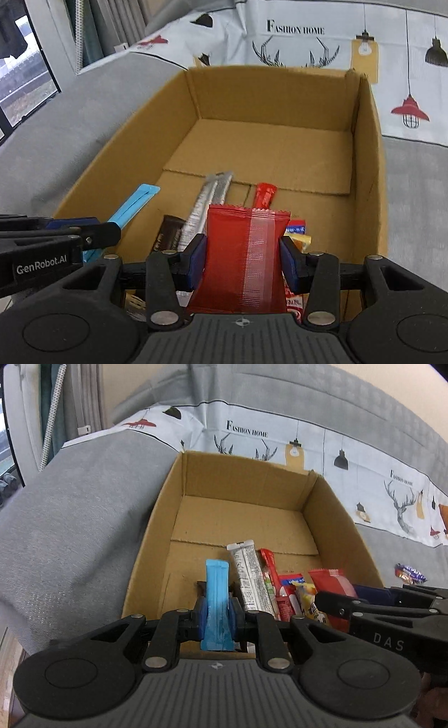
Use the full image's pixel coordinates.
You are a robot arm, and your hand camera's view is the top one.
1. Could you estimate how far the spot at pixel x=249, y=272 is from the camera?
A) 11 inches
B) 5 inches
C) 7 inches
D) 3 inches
B
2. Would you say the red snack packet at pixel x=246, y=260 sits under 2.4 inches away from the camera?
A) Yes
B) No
B
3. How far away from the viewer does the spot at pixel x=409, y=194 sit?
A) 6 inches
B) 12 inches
B
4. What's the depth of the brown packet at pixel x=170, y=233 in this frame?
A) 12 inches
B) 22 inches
A
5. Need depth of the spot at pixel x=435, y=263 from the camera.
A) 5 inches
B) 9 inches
B
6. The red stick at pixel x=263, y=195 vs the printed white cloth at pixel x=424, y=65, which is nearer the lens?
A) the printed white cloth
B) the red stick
B
